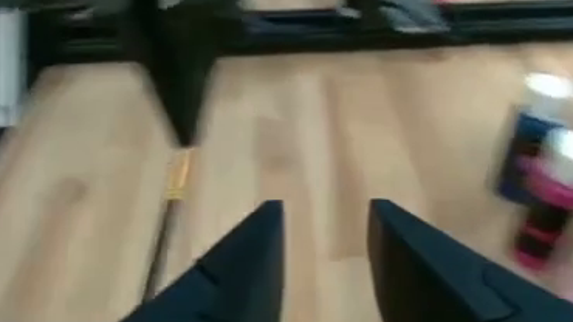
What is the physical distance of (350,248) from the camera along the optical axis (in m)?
0.363

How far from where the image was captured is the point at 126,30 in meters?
0.237

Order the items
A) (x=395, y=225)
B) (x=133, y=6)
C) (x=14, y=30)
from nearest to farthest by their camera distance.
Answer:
(x=395, y=225), (x=133, y=6), (x=14, y=30)

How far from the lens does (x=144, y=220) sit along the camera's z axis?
38.6 centimetres

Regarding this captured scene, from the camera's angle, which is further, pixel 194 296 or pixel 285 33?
pixel 285 33

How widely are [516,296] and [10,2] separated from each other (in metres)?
0.252

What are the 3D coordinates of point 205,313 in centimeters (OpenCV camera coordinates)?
(-1.0, 1.8, 6.2)

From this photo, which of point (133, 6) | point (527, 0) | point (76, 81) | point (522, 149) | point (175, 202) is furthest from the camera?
point (527, 0)

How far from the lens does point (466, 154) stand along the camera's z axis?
433 mm

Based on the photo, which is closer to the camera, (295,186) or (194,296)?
(194,296)

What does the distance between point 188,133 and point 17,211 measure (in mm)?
218

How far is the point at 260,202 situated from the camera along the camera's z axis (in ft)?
1.308

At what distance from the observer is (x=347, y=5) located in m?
0.560

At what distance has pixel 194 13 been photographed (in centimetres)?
23.4

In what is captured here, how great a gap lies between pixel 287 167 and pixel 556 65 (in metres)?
0.328

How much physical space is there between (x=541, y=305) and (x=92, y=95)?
51.1cm

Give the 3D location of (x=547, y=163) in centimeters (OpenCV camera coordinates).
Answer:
(15.6, 0.1, 30.0)

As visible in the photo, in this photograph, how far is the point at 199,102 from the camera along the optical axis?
25.5 cm

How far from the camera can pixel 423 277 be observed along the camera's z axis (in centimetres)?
7.8

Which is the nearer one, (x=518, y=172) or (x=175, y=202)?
(x=518, y=172)

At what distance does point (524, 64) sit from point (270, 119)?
0.938ft

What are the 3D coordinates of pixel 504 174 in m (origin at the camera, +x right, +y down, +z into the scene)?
(0.165, 0.010, 0.382)

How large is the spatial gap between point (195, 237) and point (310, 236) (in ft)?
0.276
